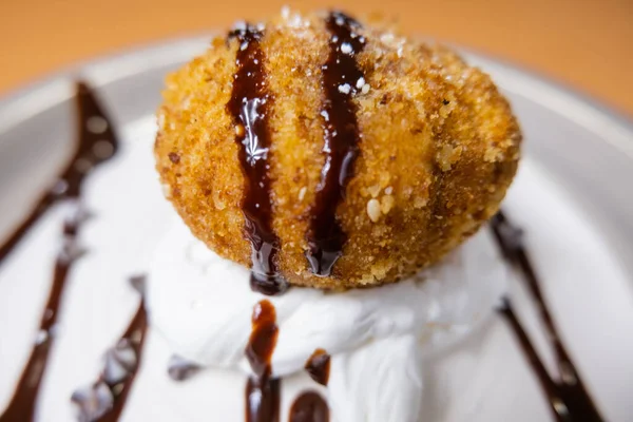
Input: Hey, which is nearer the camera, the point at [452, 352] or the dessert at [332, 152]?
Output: the dessert at [332, 152]
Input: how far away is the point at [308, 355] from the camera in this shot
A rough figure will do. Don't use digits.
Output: nineteen centimetres
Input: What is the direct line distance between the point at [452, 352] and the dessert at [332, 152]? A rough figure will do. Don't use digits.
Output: seven centimetres
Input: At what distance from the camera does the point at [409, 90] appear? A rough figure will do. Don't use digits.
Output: eighteen centimetres
